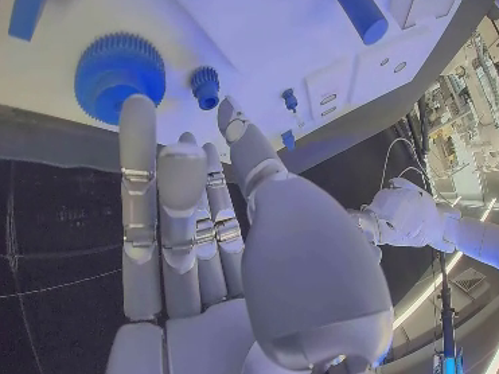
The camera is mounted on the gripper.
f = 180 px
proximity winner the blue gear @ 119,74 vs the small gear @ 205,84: blue gear
